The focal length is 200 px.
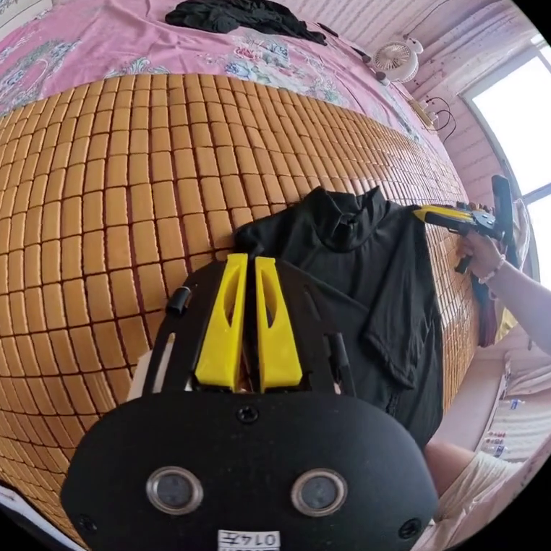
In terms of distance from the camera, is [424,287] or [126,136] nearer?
[126,136]

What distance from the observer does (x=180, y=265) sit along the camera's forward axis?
0.180 meters

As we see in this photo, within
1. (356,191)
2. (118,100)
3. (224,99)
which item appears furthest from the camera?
(356,191)

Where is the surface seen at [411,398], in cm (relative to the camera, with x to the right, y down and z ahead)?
(27.9, 25.3, 32.3)

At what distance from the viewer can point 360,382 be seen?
0.845ft

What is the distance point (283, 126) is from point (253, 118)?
56mm

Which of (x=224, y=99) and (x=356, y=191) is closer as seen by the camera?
(x=224, y=99)

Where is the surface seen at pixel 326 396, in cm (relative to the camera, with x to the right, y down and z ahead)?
(1.6, 3.6, 5.5)

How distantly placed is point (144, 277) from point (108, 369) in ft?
0.313

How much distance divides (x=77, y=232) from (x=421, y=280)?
570 millimetres

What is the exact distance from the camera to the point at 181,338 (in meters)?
0.071

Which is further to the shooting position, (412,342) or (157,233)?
(412,342)

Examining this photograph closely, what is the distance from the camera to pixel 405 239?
1.193ft

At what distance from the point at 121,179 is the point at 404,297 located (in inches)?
18.22

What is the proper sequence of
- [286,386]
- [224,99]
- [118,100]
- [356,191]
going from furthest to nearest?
[356,191] > [224,99] > [118,100] > [286,386]

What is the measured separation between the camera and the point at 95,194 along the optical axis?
0.477ft

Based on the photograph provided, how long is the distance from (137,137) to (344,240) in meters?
0.292

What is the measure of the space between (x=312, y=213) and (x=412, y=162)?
57.1 cm

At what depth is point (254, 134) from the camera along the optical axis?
0.800 feet

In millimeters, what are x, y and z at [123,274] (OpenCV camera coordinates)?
(-139, 2, 154)

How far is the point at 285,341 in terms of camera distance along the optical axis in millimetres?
76

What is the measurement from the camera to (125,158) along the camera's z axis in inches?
6.39

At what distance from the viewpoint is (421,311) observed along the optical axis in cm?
36.8
